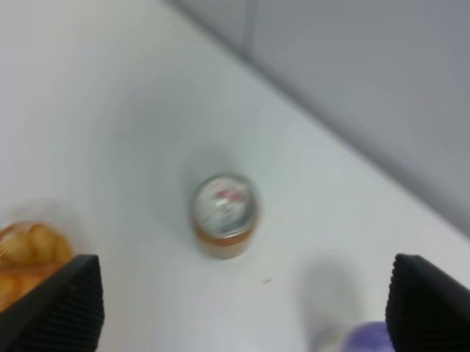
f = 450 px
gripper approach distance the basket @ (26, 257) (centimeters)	28.4
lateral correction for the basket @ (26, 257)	left
